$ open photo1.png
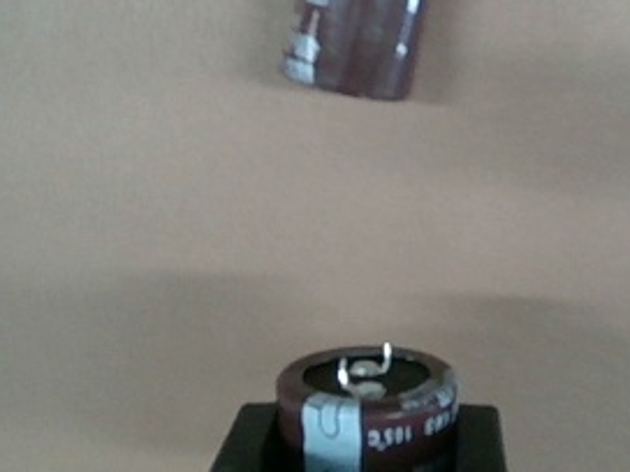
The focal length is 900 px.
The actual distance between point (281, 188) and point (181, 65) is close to 0.04 metres.
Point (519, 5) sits 0.20 metres from the camera.
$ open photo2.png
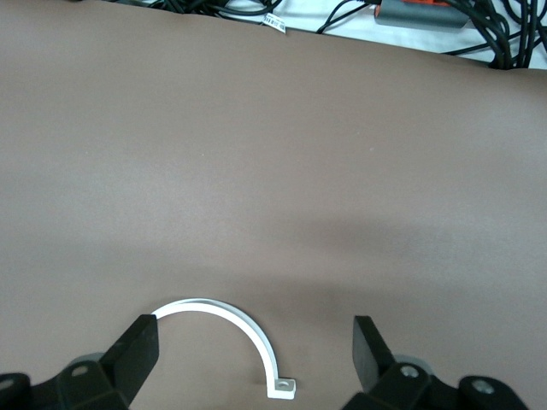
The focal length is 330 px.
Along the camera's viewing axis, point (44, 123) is 0.35 metres out.
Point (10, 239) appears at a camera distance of 0.34 metres.
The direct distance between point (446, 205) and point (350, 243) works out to 0.11 metres.
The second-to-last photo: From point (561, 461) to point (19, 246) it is 0.15 metres.
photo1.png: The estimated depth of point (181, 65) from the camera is 0.21 metres.
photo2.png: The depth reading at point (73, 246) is 0.34 metres.
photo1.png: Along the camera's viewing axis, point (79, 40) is 0.21 metres out.
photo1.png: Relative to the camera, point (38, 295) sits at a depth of 0.23 metres.
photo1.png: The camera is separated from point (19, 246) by 0.23 metres.
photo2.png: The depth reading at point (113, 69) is 0.35 metres.
